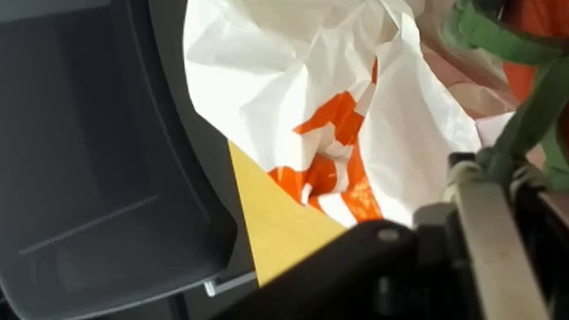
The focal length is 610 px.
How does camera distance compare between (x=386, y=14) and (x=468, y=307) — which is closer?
(x=468, y=307)

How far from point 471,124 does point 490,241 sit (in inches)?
7.42

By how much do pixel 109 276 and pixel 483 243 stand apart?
0.733 metres

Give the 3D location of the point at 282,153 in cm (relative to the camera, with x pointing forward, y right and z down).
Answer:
(36.0, -0.1, -0.4)

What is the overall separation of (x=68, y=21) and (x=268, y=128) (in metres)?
0.525

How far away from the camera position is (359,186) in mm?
319

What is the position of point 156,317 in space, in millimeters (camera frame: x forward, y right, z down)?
(3522, -673, 844)

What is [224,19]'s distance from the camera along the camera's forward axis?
13.44 inches

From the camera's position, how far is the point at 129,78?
0.840m

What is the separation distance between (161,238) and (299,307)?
73.8 cm

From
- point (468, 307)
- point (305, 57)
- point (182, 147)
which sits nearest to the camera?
point (468, 307)

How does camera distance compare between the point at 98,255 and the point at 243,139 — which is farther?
the point at 98,255

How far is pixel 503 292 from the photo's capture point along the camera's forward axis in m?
0.093

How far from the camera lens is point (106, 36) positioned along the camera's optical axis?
807 millimetres

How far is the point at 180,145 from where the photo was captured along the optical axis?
2.899 ft

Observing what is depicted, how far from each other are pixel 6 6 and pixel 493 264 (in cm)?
78.5

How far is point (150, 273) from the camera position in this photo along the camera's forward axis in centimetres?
79.6

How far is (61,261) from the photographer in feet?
2.578

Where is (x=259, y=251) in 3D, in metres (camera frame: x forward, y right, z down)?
(0.689, -0.025, 0.099)

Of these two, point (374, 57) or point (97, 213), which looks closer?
point (374, 57)

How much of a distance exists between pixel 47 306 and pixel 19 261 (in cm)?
6.2

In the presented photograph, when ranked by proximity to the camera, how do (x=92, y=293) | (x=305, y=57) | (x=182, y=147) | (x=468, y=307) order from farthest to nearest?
(x=182, y=147), (x=92, y=293), (x=305, y=57), (x=468, y=307)

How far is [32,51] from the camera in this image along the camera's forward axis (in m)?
0.790
